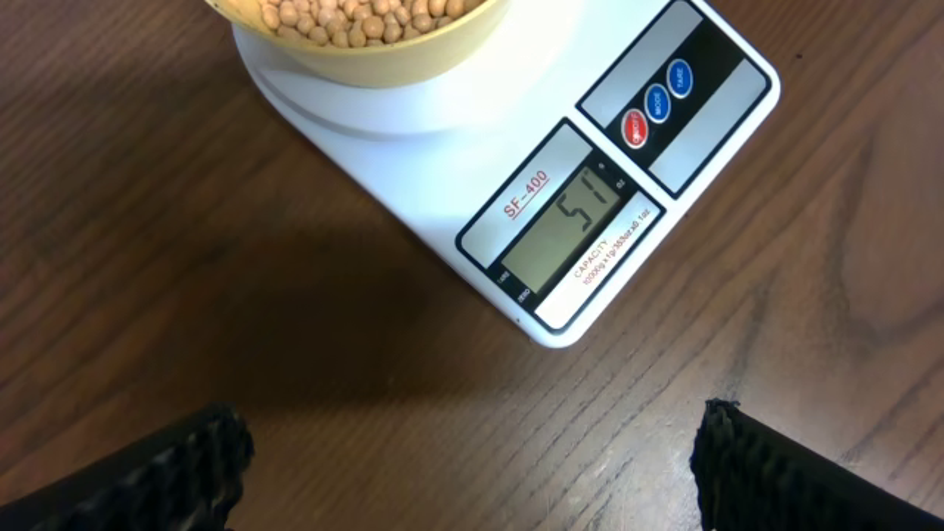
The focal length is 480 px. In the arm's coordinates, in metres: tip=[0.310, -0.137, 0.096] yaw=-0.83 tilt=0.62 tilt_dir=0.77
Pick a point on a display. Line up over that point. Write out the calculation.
Display: at (562, 229)
Going straight down, the gripper lands at: (477, 392)
Offset right in the image ≈ 0.031 m
Offset up in the image ≈ 0.061 m
Image right, in the arm's axes = (cos(yaw), sin(yaw)) = (cos(-0.83), sin(-0.83)) = (0.675, -0.738)
Image up, in the arm's axes = (-sin(yaw), cos(yaw)) = (0.738, 0.675)
Move = offset right · image right + offset up · image up = 0.031 · (0.675, -0.738) + 0.061 · (0.738, 0.675) = (0.066, 0.018) m
Target = tip + move = (0.310, -0.137) + (0.066, 0.018) = (0.376, -0.119) m
Distance to move = √(0.066² + 0.018²) = 0.068 m
Lined up to begin with (within 0.02 m)? 0.068 ≥ 0.02, so no
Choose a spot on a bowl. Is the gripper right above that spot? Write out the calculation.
Bowl: at (401, 64)
Going straight down, the gripper lands at: (477, 392)
Offset right in the image ≈ -0.023 m
Offset up in the image ≈ 0.101 m
Image right, in the arm's axes = (cos(yaw), sin(yaw)) = (cos(-0.83), sin(-0.83)) = (0.675, -0.738)
Image up, in the arm's axes = (-sin(yaw), cos(yaw)) = (0.738, 0.675)
Move = offset right · image right + offset up · image up = -0.023 · (0.675, -0.738) + 0.101 · (0.738, 0.675) = (0.059, 0.085) m
Target = tip + move = (0.310, -0.137) + (0.059, 0.085) = (0.369, -0.052) m
Distance to move = √(0.059² + 0.085²) = 0.103 m
Lined up (within 0.02 m)? 0.103 ≥ 0.02, so no
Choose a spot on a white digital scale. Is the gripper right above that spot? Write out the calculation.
White digital scale: at (542, 157)
Going straight down, the gripper lands at: (477, 392)
Offset right in the image ≈ 0.024 m
Offset up in the image ≈ 0.089 m
Image right, in the arm's axes = (cos(yaw), sin(yaw)) = (cos(-0.83), sin(-0.83)) = (0.675, -0.738)
Image up, in the arm's axes = (-sin(yaw), cos(yaw)) = (0.738, 0.675)
Move = offset right · image right + offset up · image up = 0.024 · (0.675, -0.738) + 0.089 · (0.738, 0.675) = (0.082, 0.042) m
Target = tip + move = (0.310, -0.137) + (0.082, 0.042) = (0.392, -0.095) m
Distance to move = √(0.082² + 0.042²) = 0.092 m
Lined up (within 0.02 m)? 0.092 ≥ 0.02, so no
